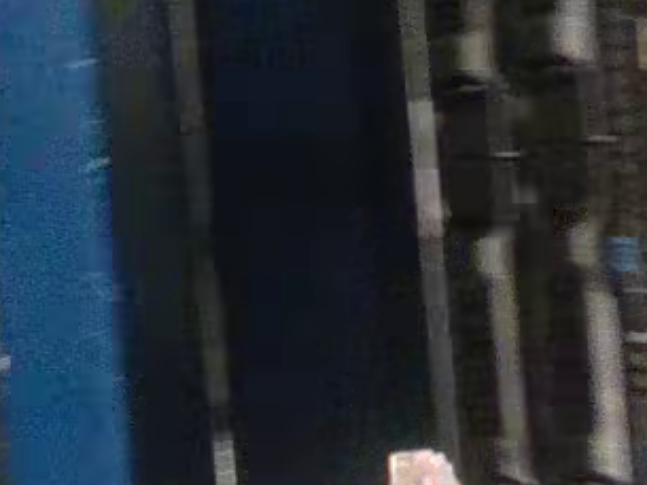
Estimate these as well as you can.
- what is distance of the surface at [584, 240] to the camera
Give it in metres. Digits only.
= 0.325
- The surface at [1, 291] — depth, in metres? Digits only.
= 0.413
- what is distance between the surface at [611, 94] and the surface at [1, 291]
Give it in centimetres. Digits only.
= 20.1
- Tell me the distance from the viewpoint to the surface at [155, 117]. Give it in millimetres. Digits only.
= 430
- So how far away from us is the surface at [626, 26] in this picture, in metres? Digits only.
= 0.319
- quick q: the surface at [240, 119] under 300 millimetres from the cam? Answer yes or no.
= No
